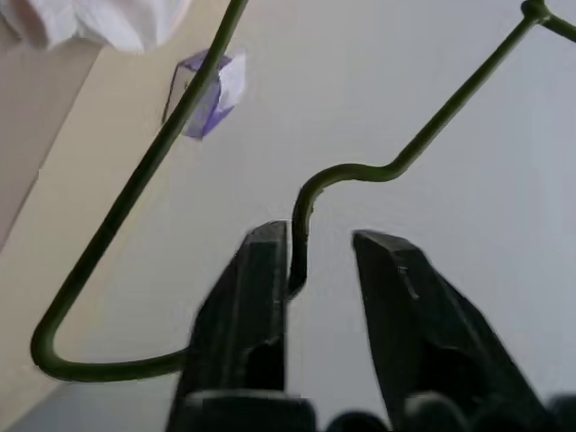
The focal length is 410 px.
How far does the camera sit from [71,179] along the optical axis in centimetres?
39.9

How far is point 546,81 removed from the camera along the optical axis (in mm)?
675

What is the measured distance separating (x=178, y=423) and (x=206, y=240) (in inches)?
25.79

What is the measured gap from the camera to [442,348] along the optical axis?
0.208ft

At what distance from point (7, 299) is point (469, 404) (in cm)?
44.1

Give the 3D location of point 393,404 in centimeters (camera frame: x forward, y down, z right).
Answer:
(7.1, 3.4, 1.9)

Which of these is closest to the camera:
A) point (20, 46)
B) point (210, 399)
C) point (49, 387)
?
point (210, 399)

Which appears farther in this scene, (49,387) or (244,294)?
(49,387)

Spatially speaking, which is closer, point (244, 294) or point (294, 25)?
point (244, 294)

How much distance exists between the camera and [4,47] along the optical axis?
0.25 metres

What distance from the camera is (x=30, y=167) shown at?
32.6 centimetres

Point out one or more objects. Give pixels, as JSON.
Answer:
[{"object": "notched wire", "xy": [353, 172]}]

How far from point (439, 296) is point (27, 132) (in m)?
0.33

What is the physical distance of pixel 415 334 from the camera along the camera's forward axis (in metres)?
0.07

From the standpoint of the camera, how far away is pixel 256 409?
0.05m

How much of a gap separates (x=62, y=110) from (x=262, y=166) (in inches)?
15.43

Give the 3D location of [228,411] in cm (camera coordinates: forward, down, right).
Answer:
(4.9, 2.4, -0.7)

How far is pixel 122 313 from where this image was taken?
2.224ft
